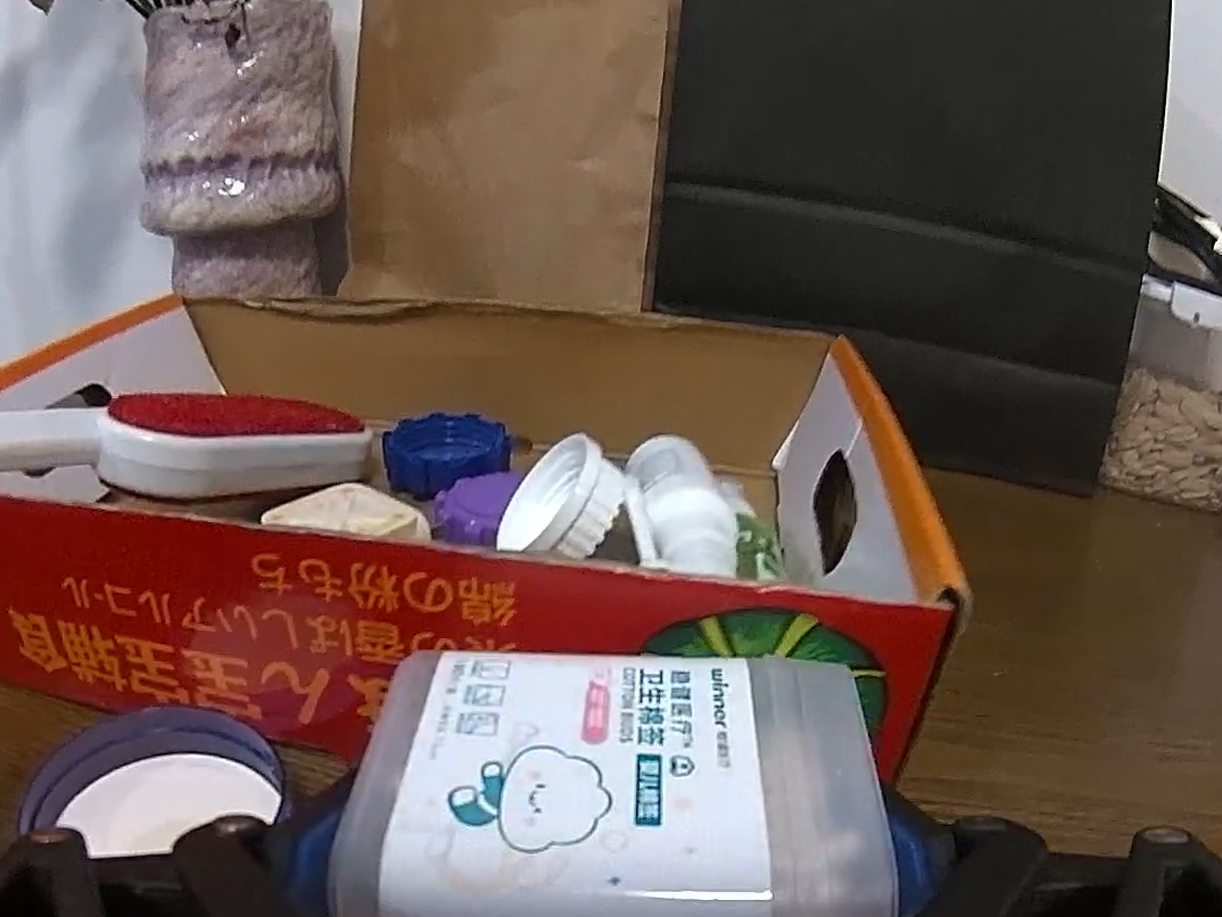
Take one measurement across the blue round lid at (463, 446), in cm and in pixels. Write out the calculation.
True size ≈ 5.2 cm
Endpoints: (386, 466), (509, 436)
Size in the image = √((509 - 386)² + (466 - 436)²) = 127 px
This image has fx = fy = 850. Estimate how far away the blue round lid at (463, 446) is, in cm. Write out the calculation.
Distance from the camera = focal length · true size / size in the image = 850 · 5.2 / 127 = 34.8 cm
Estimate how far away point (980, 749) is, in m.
0.227
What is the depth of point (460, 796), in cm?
9.7
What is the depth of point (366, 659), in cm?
17.9
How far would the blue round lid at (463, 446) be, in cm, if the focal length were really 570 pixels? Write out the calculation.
Distance from the camera = focal length · true size / size in the image = 570 · 5.2 / 127 = 23.3 cm
